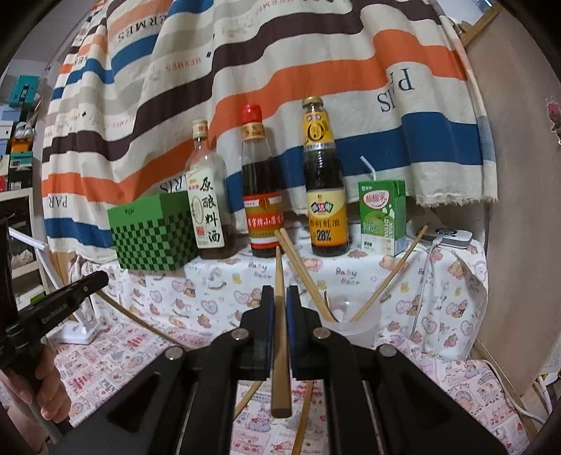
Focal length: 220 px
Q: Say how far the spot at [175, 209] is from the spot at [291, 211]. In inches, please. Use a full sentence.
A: The estimated distance from the spot at [291, 211] to the spot at [175, 209] is 8.5 in.
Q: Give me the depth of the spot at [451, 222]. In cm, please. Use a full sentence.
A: The z-distance from the camera to the spot at [451, 222] is 31.4 cm.
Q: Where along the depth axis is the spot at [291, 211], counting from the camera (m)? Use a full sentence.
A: The estimated depth of the spot at [291, 211] from the camera is 0.410 m.
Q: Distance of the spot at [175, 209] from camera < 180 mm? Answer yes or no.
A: No.
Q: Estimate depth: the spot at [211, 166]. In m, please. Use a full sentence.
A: The distance from the camera to the spot at [211, 166] is 0.330 m.
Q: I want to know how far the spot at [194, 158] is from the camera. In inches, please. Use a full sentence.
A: The spot at [194, 158] has a depth from the camera of 13.2 in.
